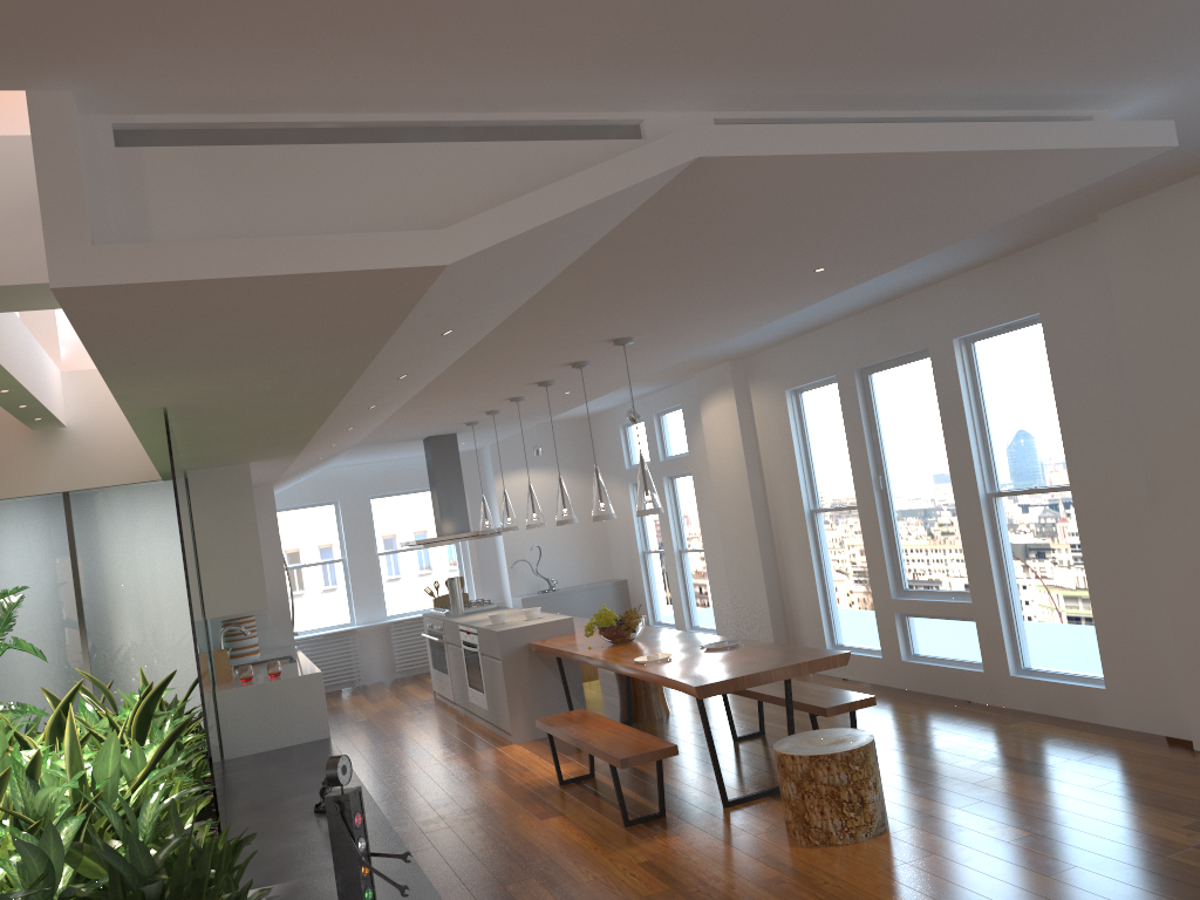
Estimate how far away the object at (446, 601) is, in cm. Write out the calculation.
Edges: (433, 602), (469, 599)
Real size ~ 36.5 cm
Size in pixels = sqrt((469 - 433)**2 + (602 - 599)**2) = 36 px
Focal length ~ 1040 px
Distance = focal length * real size / size in pixels = 1040 * 36.5 / 36 = 1054.4 cm
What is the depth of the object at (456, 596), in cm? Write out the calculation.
Edges: (453, 577), (459, 615)
Real size ~ 35.5 cm
Size in pixels = sqrt((459 - 453)**2 + (615 - 577)**2) = 38 px
Distance = focal length * real size / size in pixels = 1040 * 35.5 / 38 = 971.6 cm
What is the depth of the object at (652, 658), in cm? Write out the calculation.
Edges: (633, 660), (671, 655)
Real size ~ 21.9 cm
Size in pixels = sqrt((671 - 633)**2 + (660 - 655)**2) = 38 px
Distance = focal length * real size / size in pixels = 1040 * 21.9 / 38 = 599.4 cm
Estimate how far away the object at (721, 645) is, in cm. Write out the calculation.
Edges: (701, 648), (740, 642)
Real size ~ 22.8 cm
Size in pixels = sqrt((740 - 701)**2 + (648 - 642)**2) = 39 px
Distance = focal length * real size / size in pixels = 1040 * 22.8 / 39 = 608.0 cm
